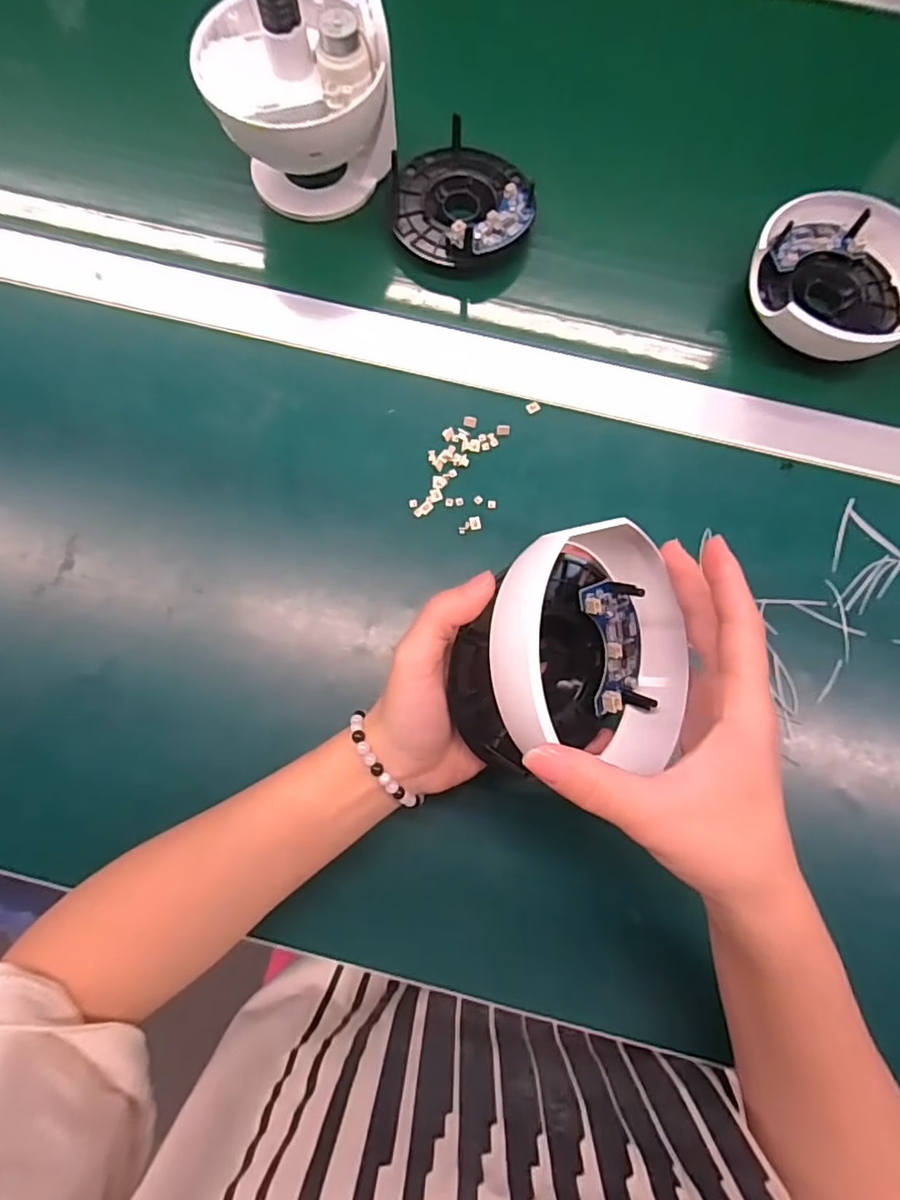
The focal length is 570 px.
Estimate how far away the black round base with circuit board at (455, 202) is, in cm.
39.9
